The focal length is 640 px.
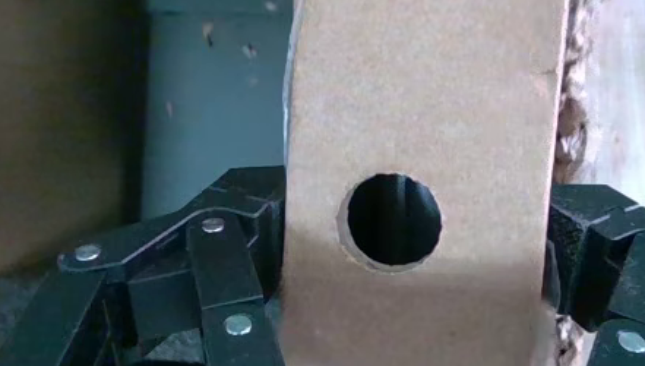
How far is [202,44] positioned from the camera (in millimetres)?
456

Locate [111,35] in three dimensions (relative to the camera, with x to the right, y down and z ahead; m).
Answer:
(-0.159, -0.112, 0.485)

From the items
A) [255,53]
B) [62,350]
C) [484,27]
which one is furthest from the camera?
[255,53]

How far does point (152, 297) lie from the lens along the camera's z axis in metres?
0.112

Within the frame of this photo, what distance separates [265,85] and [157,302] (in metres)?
0.354

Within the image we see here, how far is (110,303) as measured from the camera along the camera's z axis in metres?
0.106

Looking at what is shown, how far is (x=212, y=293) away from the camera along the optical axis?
9.9 cm

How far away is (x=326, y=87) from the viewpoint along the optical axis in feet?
0.395

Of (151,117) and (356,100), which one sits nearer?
(356,100)

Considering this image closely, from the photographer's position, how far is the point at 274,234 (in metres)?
0.127

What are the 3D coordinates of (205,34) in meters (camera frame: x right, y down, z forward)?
(-0.083, -0.106, 0.454)

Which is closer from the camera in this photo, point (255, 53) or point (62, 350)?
point (62, 350)

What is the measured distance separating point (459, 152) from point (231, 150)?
0.356 metres

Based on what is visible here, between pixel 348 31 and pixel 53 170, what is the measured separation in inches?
14.35

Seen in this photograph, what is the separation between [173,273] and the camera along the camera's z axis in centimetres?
11.2

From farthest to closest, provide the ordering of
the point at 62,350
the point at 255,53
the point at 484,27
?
the point at 255,53 → the point at 484,27 → the point at 62,350

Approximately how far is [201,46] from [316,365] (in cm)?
36.3

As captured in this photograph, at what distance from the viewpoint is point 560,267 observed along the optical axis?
0.125 metres

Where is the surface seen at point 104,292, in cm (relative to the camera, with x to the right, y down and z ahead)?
(-3.4, 1.7, 10.4)

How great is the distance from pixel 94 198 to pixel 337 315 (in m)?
0.396

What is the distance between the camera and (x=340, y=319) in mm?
127

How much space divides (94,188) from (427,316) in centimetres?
40.5

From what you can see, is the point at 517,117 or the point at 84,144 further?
the point at 84,144
